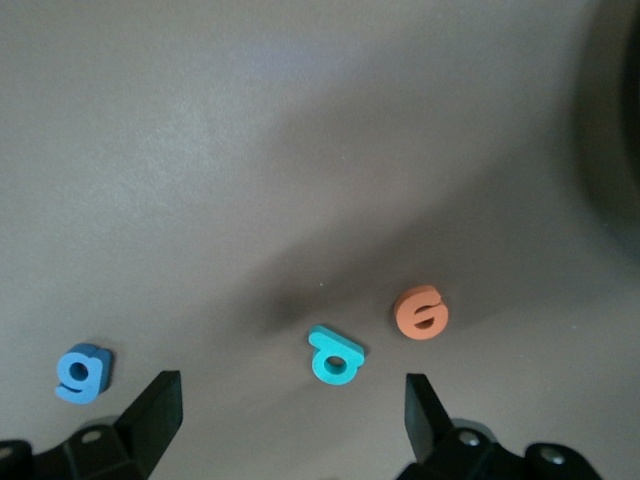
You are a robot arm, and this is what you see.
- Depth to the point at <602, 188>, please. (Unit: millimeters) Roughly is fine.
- Maybe 178 millimeters.
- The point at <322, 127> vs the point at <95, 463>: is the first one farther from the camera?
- yes
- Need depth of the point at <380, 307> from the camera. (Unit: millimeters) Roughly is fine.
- That's 198 millimeters.
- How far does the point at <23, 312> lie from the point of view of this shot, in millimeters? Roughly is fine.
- Looks like 203 millimeters.
